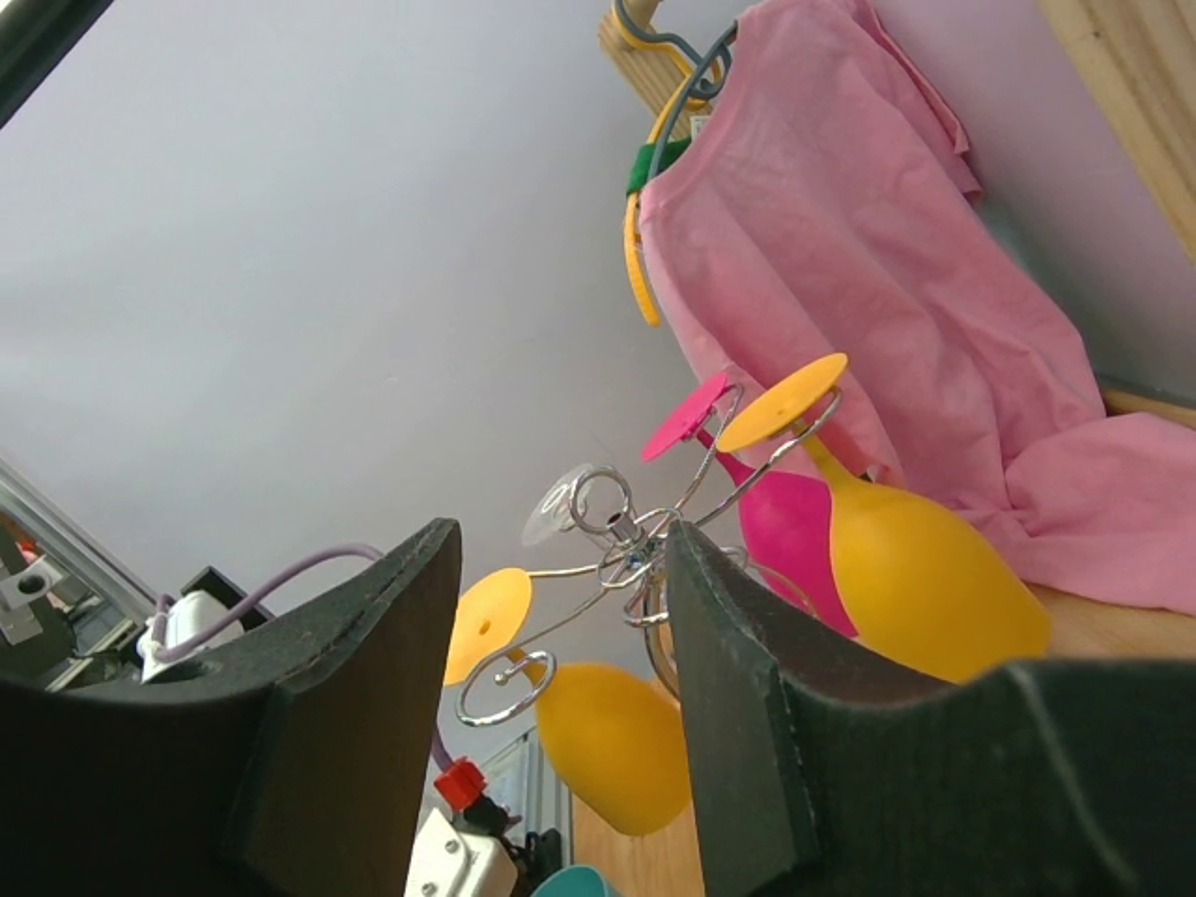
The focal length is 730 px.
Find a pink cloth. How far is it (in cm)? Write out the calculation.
Pixel: (811, 228)
Endpoints: (719, 105), (1092, 596)
Size in pixels = √((1092 - 719)² + (596 - 105)²) = 617 px
True size ≈ 47.5 cm
Distance = focal length × true size / size in pixels = 730 × 47.5 / 617 = 56.2 cm
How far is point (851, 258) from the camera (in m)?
0.621
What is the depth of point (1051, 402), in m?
0.637
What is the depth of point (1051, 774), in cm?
3.2
